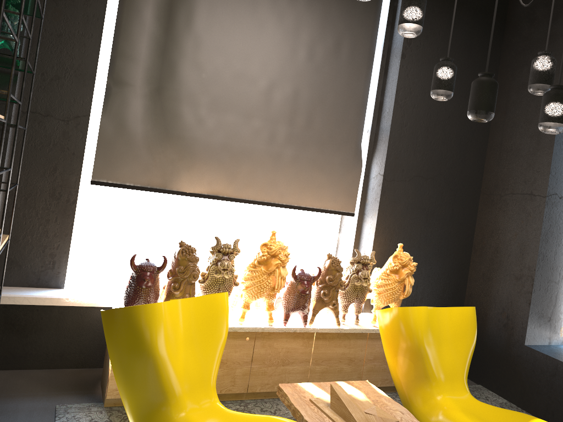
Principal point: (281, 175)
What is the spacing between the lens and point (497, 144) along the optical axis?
444 cm

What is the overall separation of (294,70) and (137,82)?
4.13ft

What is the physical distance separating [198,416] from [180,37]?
252 centimetres

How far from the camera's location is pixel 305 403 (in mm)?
2741

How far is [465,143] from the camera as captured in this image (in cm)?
444

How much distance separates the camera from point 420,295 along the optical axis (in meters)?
4.33

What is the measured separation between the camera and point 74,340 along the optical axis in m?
3.41

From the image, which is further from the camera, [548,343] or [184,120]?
[548,343]

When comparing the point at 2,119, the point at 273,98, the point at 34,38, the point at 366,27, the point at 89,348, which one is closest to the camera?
the point at 2,119

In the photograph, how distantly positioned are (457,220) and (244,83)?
7.57 feet

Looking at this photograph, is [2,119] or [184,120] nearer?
[2,119]

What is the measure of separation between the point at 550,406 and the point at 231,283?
8.53ft

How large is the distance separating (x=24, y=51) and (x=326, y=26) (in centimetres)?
228

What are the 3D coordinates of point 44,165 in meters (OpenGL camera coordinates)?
(-1.59, 0.07, -3.27)

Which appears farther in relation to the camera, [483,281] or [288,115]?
[483,281]

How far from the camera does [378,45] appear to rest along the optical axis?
435cm

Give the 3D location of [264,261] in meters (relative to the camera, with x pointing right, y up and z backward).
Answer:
(-0.11, -0.57, -3.22)

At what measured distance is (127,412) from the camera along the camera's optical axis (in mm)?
2310

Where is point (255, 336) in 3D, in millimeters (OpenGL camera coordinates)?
(-177, -1084, -3288)

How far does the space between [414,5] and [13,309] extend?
3112mm

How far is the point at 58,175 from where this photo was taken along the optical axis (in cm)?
331

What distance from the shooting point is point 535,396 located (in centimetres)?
377

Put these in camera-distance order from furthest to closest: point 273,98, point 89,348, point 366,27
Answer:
point 366,27 → point 273,98 → point 89,348
